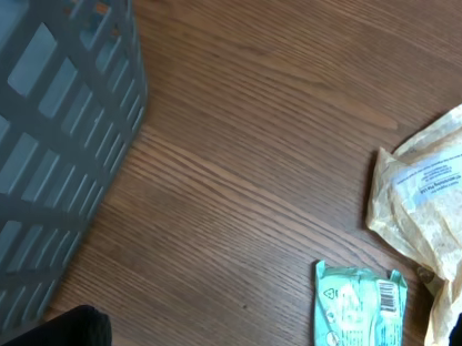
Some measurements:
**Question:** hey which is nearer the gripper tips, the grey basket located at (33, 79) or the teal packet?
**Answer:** the grey basket

